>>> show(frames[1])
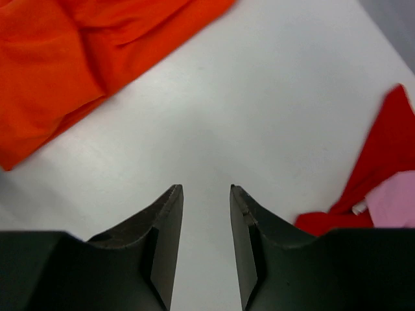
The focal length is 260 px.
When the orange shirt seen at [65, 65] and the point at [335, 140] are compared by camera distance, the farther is the point at [335, 140].
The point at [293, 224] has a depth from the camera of 38.7 centimetres.
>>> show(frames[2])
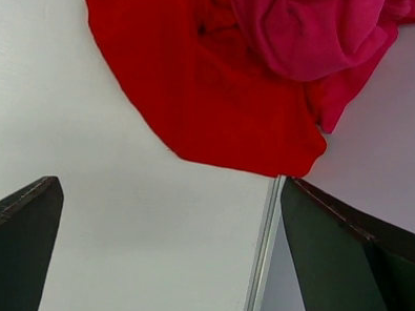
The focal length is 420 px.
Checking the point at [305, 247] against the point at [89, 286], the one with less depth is the point at [305, 247].
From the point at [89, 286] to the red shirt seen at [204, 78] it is 21.7 centimetres.
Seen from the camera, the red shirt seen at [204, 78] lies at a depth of 36.9 centimetres.
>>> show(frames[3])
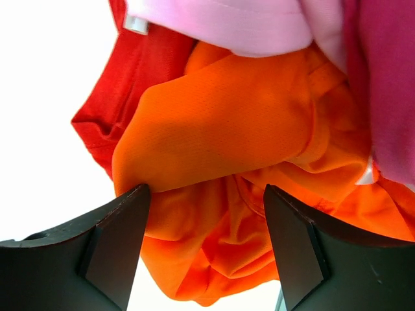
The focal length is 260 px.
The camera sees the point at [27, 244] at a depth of 6.1 centimetres.
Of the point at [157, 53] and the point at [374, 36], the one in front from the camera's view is the point at [374, 36].
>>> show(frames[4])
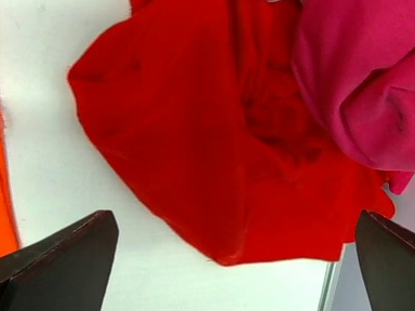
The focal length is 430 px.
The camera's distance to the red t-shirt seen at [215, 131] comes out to 22.1 centimetres.
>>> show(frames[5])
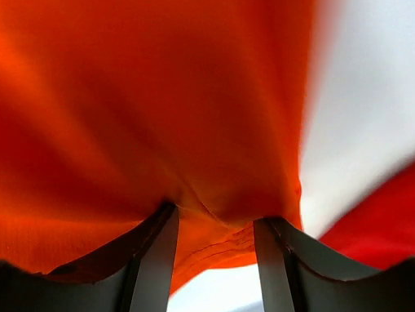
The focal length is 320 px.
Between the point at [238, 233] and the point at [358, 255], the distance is 9.2 centimetres.
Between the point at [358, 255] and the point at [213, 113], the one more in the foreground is the point at [213, 113].
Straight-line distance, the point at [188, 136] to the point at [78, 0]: 5.5 centimetres.
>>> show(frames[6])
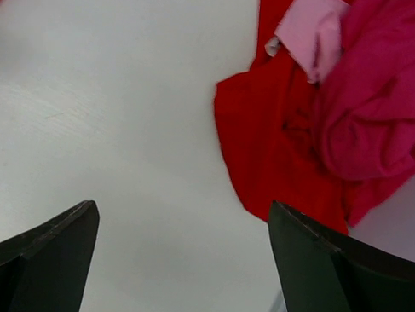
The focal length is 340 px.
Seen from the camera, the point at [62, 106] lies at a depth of 37.9 centimetres.
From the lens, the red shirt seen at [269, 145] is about 41.9 centimetres away.
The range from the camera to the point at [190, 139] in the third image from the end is 22.9 centimetres.
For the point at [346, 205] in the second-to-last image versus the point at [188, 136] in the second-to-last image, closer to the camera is the point at [188, 136] in the second-to-last image.
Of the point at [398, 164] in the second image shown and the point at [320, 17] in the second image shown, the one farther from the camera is the point at [398, 164] in the second image shown.
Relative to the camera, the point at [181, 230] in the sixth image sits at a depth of 43.5 centimetres.
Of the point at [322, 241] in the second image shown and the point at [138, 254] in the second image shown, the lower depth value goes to the point at [322, 241] in the second image shown.
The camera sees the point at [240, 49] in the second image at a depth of 39.8 centimetres.
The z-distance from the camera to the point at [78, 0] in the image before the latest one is 7.8 centimetres.
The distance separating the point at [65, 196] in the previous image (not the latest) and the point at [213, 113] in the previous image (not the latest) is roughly 7.1 centimetres.
